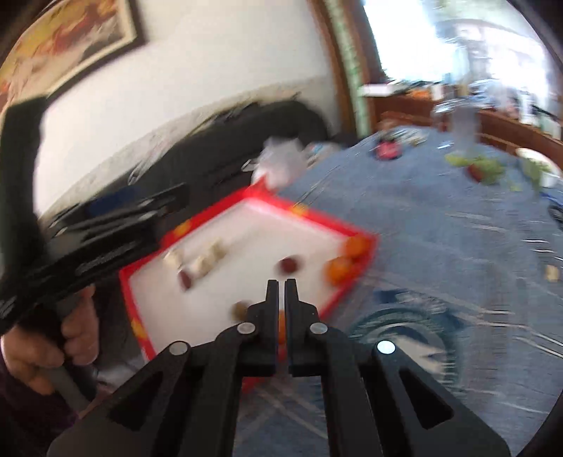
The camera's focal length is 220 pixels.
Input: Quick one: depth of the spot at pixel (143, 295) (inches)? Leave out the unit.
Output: 10.1
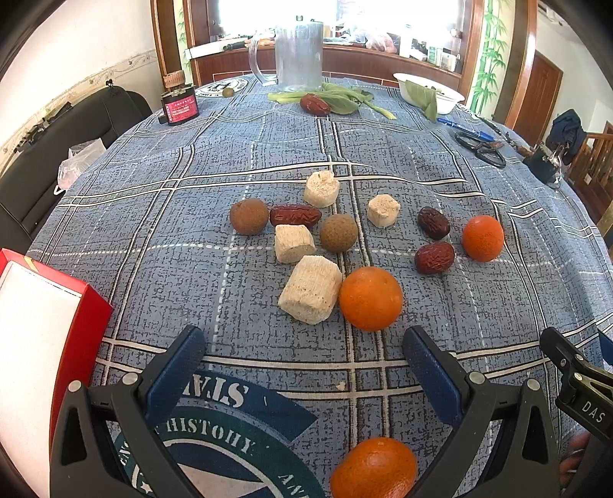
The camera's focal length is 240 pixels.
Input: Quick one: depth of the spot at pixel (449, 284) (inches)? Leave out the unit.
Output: 5.0
